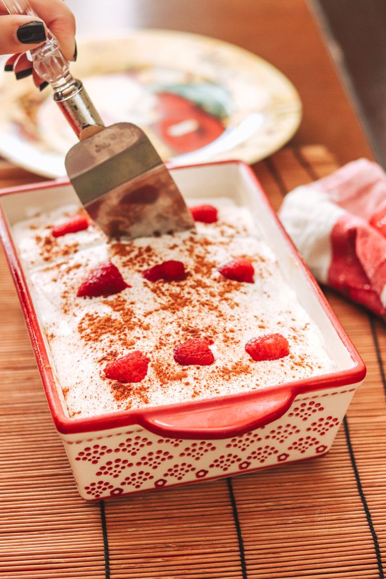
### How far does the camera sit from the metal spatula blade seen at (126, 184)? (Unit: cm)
I'd say 58.4 centimetres.

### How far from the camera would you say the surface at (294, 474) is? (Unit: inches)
I'd estimate 21.7 inches.

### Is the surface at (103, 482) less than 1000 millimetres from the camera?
Yes

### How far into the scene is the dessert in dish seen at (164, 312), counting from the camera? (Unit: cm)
It's about 56.0 centimetres away.

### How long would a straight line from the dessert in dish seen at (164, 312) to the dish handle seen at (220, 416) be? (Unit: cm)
Roughly 10.0 centimetres.

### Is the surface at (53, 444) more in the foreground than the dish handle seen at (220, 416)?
No

